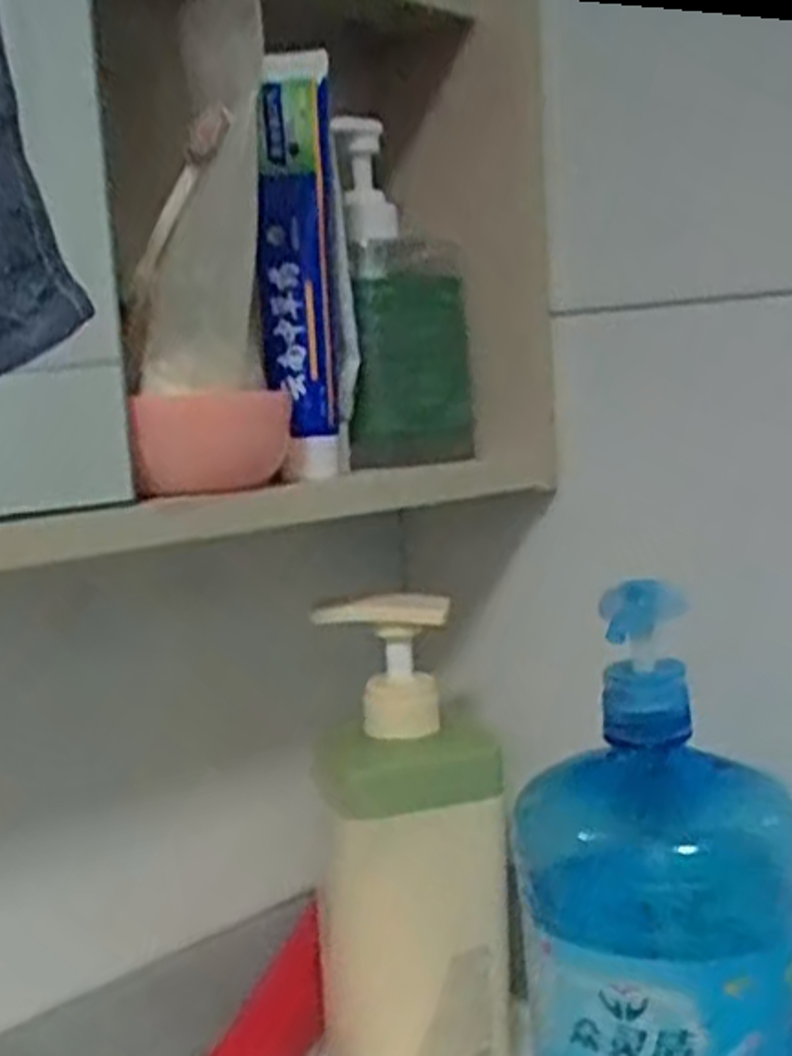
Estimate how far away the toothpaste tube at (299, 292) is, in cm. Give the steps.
Endpoints: (288, 51), (302, 481)
Actual span ≈ 18.0 cm
Span in the image = √((302 - 288)² + (481 - 51)²) = 430 px
Focal length ≈ 1150 px
Distance from the camera = focal length · actual span / span in the image = 1150 · 18.0 / 430 = 48.1 cm
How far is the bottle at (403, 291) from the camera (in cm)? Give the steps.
Endpoints: (376, 119), (396, 467)
Actual span ≈ 16.6 cm
Span in the image = √((396 - 376)² + (467 - 119)²) = 349 px
Distance from the camera = focal length · actual span / span in the image = 1150 · 16.6 / 349 = 54.7 cm
